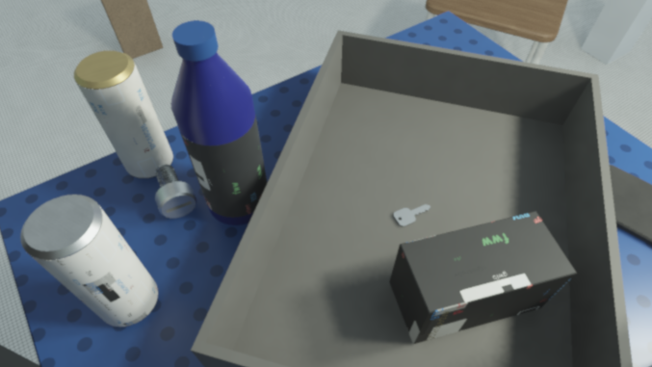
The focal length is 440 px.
Q: Distance of the point at (394, 89) from camera < 80 centimetres? (Y/N)
A: Y
Q: depth from camera for the box at (477, 275)
In centimeters, please.
A: 34.0 centimetres from the camera.
Q: Measure the straight-line distance from the key at (408, 215) to the box at (477, 275). In centimeters, please.
A: Best guess: 12.9 centimetres.
Q: Tell me the distance between the camera and the point at (143, 78). In centimeters, please.
A: Depth: 198.3 centimetres.
Q: Give me the range from the camera to the can at (90, 258). In centimeters, please.
A: The can at (90, 258) sits about 30.4 centimetres away.
Q: Quick one: depth of the point at (403, 275), in centimeters?
A: The camera is 36.7 centimetres from the point at (403, 275).
Q: Not the pixel distance, the real one: how far is the can at (90, 258) from the point at (394, 89), in centimeters?
A: That's roughly 41.0 centimetres.
